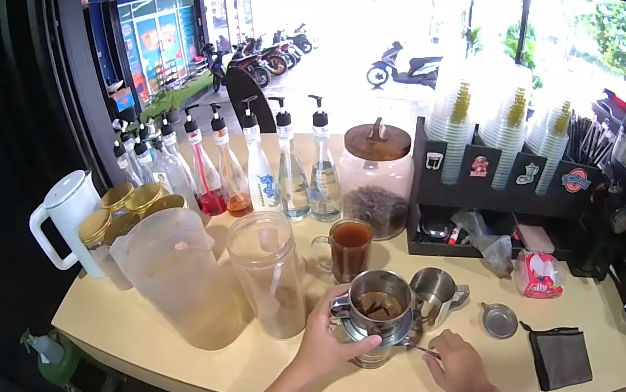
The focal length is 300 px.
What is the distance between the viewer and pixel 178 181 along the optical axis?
2.017 feet

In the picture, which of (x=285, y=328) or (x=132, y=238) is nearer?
(x=132, y=238)

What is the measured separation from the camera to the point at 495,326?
42.4cm

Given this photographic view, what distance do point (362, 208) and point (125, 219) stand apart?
18.89 inches

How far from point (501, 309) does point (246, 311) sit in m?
0.477

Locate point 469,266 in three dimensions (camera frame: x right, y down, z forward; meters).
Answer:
(0.321, 0.137, 0.542)

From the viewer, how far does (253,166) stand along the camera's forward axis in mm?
642

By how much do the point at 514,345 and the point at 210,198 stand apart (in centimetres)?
75.0

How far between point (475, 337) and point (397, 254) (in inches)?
9.07

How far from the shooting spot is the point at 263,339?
46.7 centimetres

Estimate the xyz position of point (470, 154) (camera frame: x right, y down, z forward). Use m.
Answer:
(0.269, -0.079, 0.465)

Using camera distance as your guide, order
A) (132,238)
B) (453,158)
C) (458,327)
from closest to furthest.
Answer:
1. (132,238)
2. (458,327)
3. (453,158)

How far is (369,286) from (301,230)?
30.8 centimetres

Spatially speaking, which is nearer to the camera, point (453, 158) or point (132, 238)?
point (132, 238)

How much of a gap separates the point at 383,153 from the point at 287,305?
29.7 centimetres

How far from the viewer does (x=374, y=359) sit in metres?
0.370

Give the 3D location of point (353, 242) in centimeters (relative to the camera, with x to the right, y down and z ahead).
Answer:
(6.3, 7.3, 47.0)

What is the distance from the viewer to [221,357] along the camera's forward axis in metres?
0.439

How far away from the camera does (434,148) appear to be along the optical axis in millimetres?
477

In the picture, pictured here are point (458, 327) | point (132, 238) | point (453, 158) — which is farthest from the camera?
point (453, 158)

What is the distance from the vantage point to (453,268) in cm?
54.5

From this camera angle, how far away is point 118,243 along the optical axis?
1.205ft
